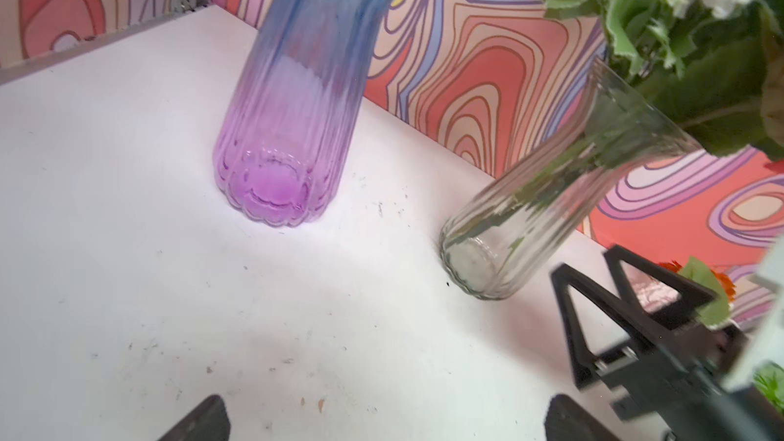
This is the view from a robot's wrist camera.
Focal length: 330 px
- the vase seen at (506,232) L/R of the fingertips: right
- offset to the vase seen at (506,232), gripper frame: 114 mm to the right, then 55 mm down, then 213 mm forward
